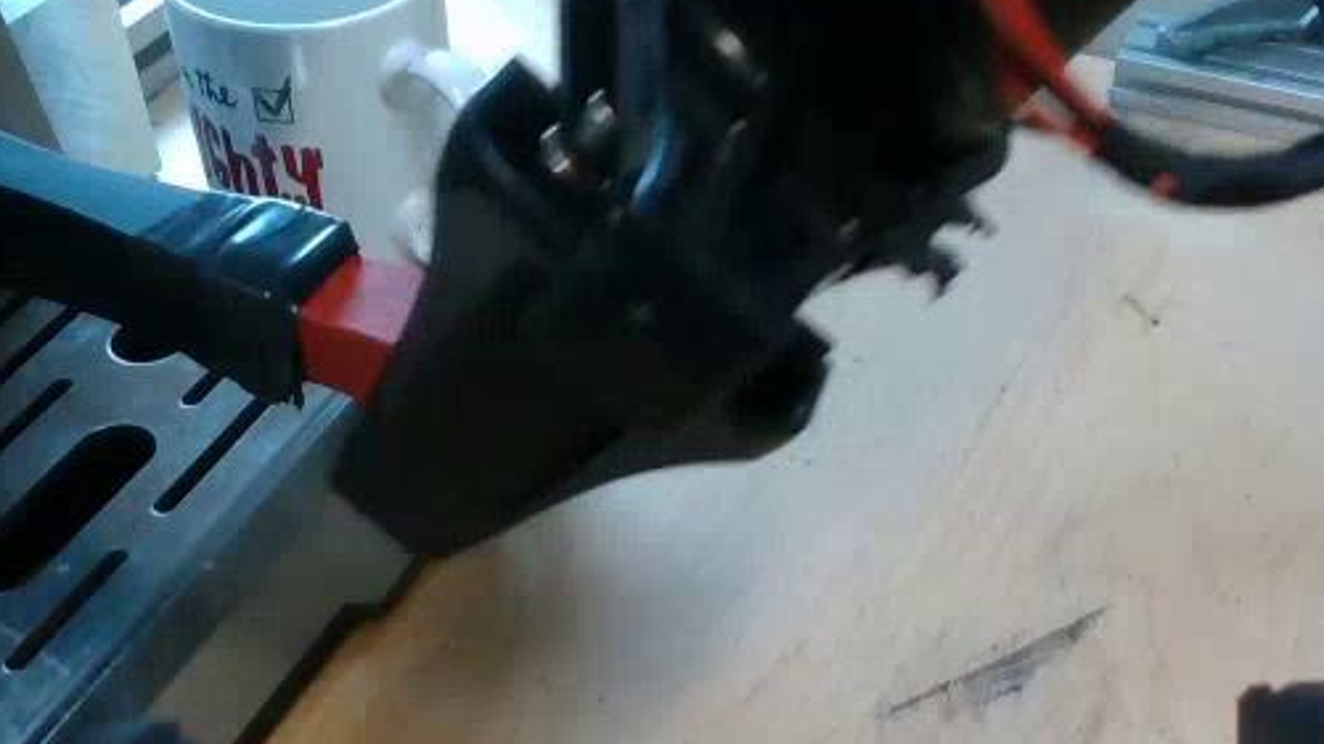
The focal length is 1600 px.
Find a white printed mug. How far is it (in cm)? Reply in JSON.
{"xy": [305, 43], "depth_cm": 44.7}
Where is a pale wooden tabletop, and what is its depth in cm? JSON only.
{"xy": [954, 639], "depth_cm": 41.0}
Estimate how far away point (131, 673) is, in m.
0.33
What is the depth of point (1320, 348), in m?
0.50
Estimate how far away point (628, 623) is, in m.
0.41
